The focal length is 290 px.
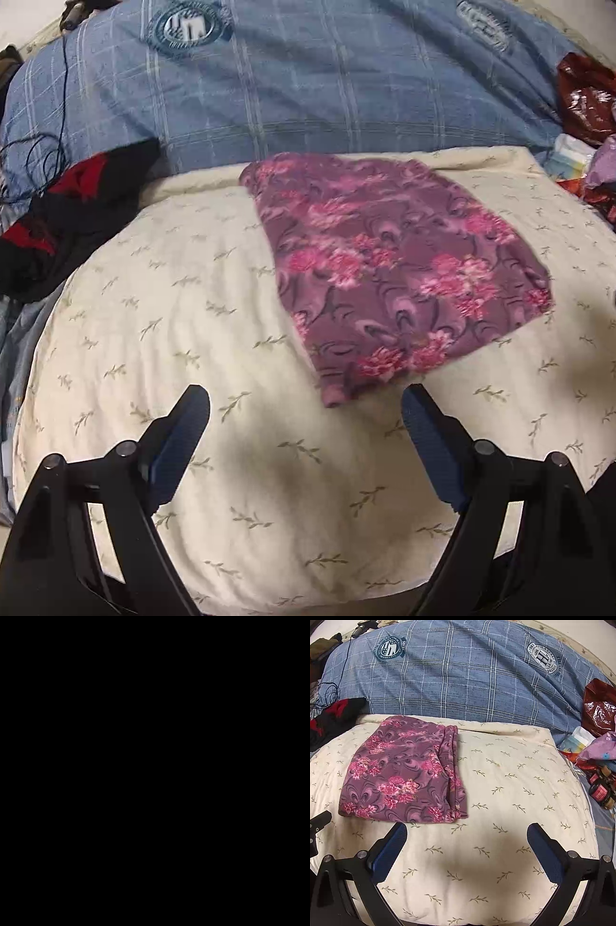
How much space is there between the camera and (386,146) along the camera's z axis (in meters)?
0.428

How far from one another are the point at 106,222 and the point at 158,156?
0.137 meters

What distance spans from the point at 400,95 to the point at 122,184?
474 mm

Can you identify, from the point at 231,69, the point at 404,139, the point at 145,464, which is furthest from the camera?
the point at 404,139

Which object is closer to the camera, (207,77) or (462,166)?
(207,77)

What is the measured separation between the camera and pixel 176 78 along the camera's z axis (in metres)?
0.319

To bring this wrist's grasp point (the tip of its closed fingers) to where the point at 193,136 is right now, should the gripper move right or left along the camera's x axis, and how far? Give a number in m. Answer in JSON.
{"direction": "left", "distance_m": 0.183}

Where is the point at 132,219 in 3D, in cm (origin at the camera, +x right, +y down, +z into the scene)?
(-27.4, -13.9, 37.9)

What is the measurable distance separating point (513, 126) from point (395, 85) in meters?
0.274

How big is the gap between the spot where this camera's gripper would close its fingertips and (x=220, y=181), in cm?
40.3

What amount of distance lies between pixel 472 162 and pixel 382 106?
0.200 m

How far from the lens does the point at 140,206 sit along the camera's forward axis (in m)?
0.400

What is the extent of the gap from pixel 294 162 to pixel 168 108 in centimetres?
23.5

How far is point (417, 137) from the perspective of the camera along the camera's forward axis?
0.417 metres

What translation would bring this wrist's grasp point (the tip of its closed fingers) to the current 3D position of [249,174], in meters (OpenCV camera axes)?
(-0.089, -0.241, 0.276)

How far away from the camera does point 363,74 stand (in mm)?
348

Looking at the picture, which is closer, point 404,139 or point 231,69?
point 231,69

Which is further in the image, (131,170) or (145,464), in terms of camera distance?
(131,170)

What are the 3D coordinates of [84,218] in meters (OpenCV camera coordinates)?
(-0.354, -0.143, 0.345)

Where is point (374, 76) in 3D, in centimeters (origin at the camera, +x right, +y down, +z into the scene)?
(10.7, -37.4, 35.0)

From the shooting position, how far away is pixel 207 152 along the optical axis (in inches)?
15.84

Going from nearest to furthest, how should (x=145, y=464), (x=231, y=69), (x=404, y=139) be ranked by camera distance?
(x=145, y=464) < (x=231, y=69) < (x=404, y=139)

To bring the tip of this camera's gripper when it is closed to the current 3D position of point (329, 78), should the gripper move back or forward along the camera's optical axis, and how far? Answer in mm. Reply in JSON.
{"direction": "forward", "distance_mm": 223}

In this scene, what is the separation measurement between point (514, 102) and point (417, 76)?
0.731ft

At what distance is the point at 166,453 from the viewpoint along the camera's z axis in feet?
0.234

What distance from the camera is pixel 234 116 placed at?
1.232 ft

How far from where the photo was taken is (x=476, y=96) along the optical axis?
364 mm
